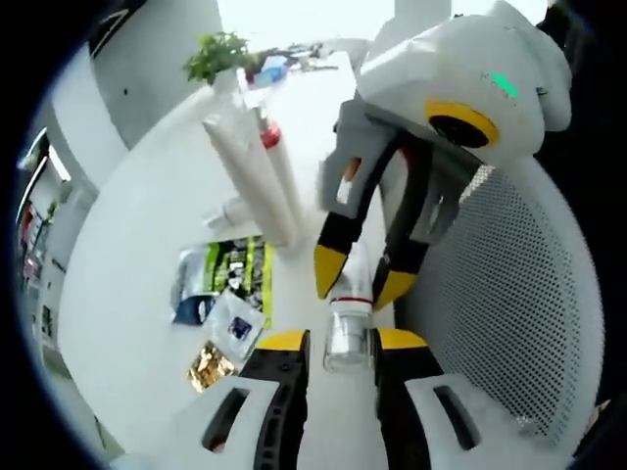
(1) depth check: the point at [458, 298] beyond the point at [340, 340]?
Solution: yes
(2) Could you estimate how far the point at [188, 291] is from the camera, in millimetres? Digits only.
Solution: 219
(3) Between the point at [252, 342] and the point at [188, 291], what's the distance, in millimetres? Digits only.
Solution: 116
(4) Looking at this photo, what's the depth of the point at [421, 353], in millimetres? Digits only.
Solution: 73
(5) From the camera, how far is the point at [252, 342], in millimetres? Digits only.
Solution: 189
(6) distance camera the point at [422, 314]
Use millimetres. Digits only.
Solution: 191
